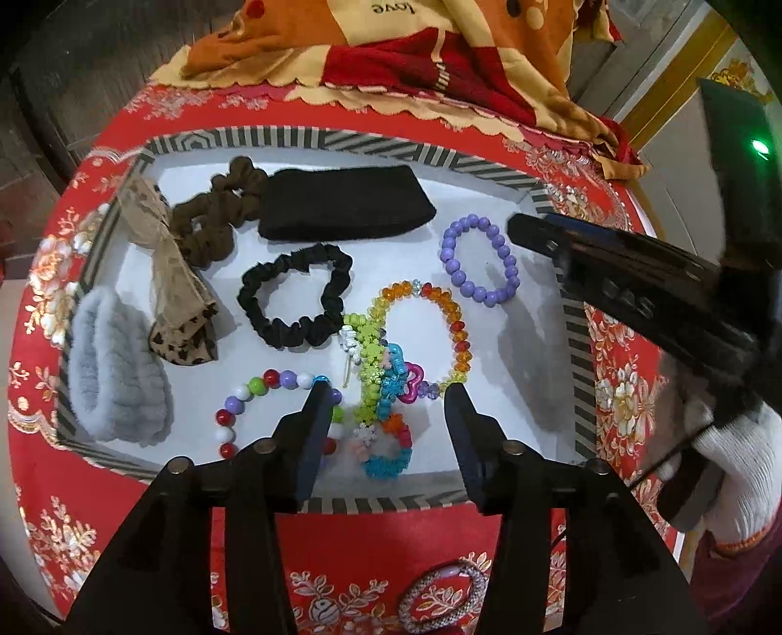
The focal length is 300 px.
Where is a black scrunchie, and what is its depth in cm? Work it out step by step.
Location: (318, 329)
Endpoints: (247, 316), (348, 285)
Span in pixels = √((348 − 247)² + (316 − 285)²) = 106 px
Actual span ≈ 6.1 cm
Distance = focal length × actual span ÷ span in pixels = 300 × 6.1 ÷ 106 = 17.3 cm
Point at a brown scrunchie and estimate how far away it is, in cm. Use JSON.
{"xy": [221, 210], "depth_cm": 15.9}
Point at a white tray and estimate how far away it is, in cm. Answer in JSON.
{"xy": [531, 378], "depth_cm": 19.0}
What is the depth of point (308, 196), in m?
0.165
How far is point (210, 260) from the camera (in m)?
0.162
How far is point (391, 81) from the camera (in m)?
0.263
